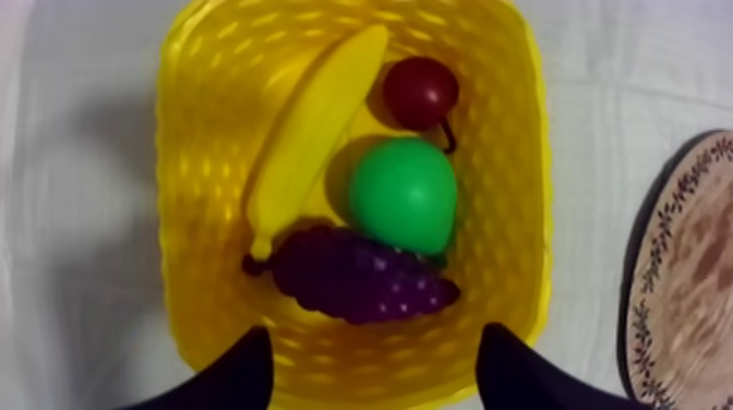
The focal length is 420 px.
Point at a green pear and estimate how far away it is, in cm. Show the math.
Position in the image: (405, 196)
Opposite edges: (395, 248), (409, 138)
Span in pixels = sqrt((409 - 395)^2 + (248 - 138)^2) = 111 px
Actual span ≈ 6.6 cm
Depth = focal length * actual span / span in pixels = 420 * 6.6 / 111 = 25.0 cm
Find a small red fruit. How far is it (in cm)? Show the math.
Position in the image: (421, 92)
Opposite edges: (397, 124), (439, 61)
Span in pixels = sqrt((439 - 397)^2 + (124 - 61)^2) = 76 px
Actual span ≈ 4.8 cm
Depth = focal length * actual span / span in pixels = 420 * 4.8 / 76 = 26.5 cm
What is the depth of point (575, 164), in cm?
27.3
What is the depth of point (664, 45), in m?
0.26
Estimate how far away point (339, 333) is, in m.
0.25
